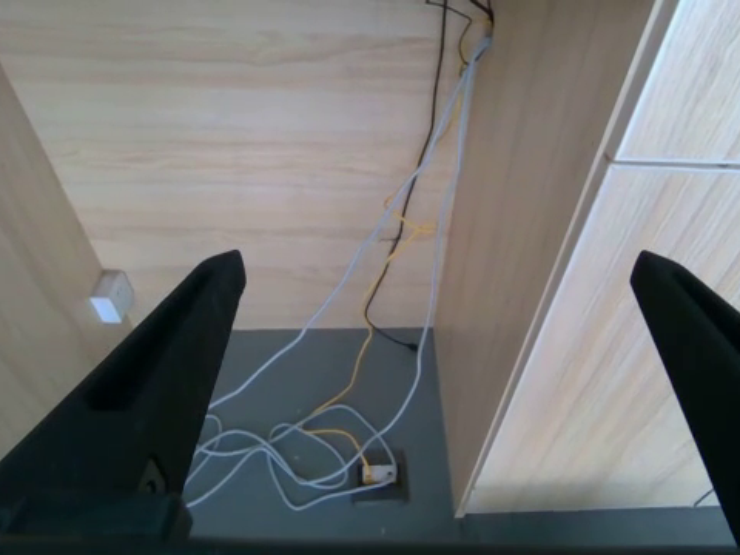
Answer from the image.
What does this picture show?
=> It shows loose cables hanging and coiled between light wood-grain panels, seen between the black fingers of a gripper.
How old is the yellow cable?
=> I can't tell how old the yellow cable is from a photo.
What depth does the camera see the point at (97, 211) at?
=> 1063 millimeters
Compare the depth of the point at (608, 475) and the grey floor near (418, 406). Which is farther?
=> The grey floor near (418, 406)
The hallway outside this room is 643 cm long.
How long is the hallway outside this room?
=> The hallway outside this room is 643 cm long.
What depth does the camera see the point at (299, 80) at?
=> 870 millimeters
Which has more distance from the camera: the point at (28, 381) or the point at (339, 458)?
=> The point at (339, 458)
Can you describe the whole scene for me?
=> The view looks down into a space enclosed by light wood-grain panels, with a dark grey surface at the bottom. White, yellow and black cables hang down from the top, and the white ones lie in loose loops below. Two black gripper fingers reach in from the left and right sides.
